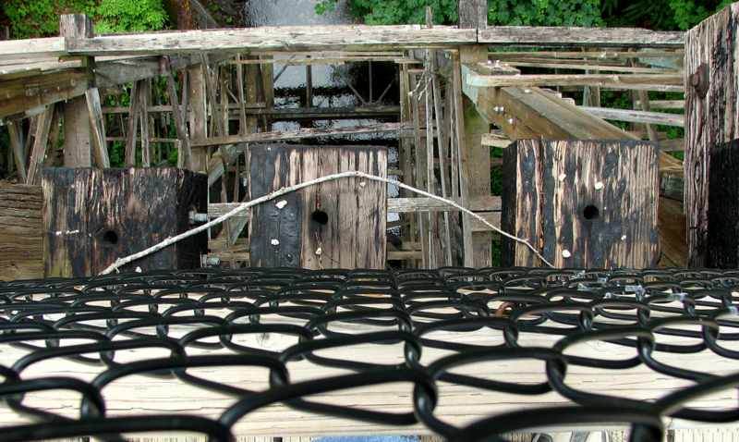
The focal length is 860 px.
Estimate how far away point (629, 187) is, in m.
1.34
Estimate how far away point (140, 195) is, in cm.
134.5
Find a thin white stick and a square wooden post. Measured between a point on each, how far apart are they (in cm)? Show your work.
Thin white stick: at (304, 185), depth ≈ 133.3 cm
Square wooden post: at (581, 202), depth ≈ 134.7 cm
Gap in the image plane ≈ 43.6 cm
Depth gap = 134.7 − 133.3 = 1.4 cm
Distance = √(gap in the image plane² + depth gap²) = √(43.6² + 1.4²) = 43.6 cm
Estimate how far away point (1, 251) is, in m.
1.45
